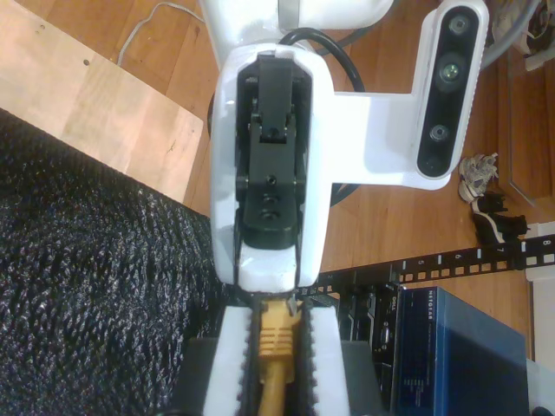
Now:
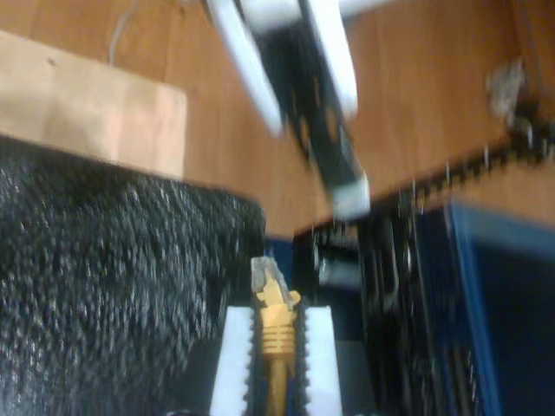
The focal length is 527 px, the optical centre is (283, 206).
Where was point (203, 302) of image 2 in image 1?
[181, 334]
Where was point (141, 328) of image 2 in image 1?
[119, 346]
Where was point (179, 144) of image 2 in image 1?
[185, 170]
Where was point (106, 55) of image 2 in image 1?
[115, 57]
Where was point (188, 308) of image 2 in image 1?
[166, 337]
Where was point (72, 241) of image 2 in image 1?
[76, 247]
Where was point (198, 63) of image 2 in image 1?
[201, 86]
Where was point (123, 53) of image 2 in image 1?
[132, 58]
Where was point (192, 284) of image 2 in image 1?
[175, 313]
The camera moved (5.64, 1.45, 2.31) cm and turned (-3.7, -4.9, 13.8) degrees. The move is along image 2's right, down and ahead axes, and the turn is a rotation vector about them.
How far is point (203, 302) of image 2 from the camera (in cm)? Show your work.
Same point in image 1: (181, 334)
Lens distortion: small
Without the rotation = (181, 334) rotated by (3.7, 4.9, -13.8) degrees = (256, 312)
Shift in x = 256 − 203 = 53 px
Pixels from centre = 256 − 283 = -27 px
Depth = (focal length × move right − pixels from centre × move ahead) ÷ shift = (527 × 5.64 − (-27) × 2.31) ÷ 53 = (2972.28 − (-62.37)) ÷ 53 = 3034.65 ÷ 53 = 57.3 cm
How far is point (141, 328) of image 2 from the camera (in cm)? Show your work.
Same point in image 1: (119, 346)
Lens distortion: small
Without the rotation = (119, 346) rotated by (3.7, 4.9, -13.8) degrees = (202, 336)
Shift in x = 202 − 141 = 61 px
Pixels from centre = 202 − 283 = -81 px
Depth = (focal length × move right − pixels from centre × move ahead) ÷ shift = (527 × 5.64 − (-81) × 2.31) ÷ 61 = (2972.28 − (-187.11)) ÷ 61 = 3159.39 ÷ 61 = 51.8 cm
